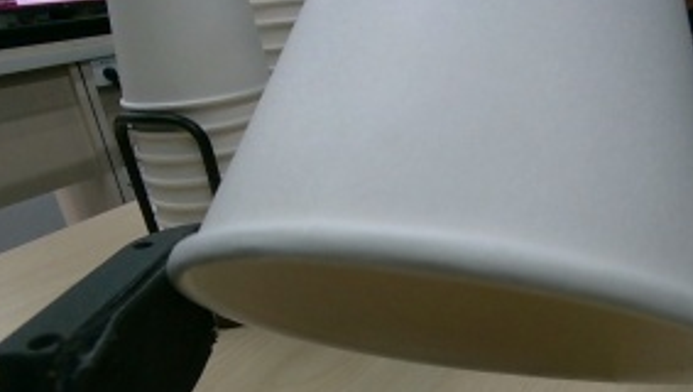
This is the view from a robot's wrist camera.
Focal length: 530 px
Query: depth from camera for the cup @ column 481, row 133
(in inches)
Result: About 2.6 in from the camera.
Query: In terms of distance from the camera, does point column 322, row 50 exceed point column 106, row 224? (Y/N)
Result: N.
Query: What is the Euclidean distance between point column 361, row 57 and the cup @ column 481, row 133 in inches?
Result: Approximately 0.9 in.
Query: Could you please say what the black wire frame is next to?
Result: The black wire frame is next to a stack of cups.
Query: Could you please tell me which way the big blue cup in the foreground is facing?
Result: It's white, not blue, and upside down.
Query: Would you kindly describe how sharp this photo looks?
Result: Soft and slightly blurry.
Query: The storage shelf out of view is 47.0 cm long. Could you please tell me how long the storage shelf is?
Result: The storage shelf is 47.0 cm long.
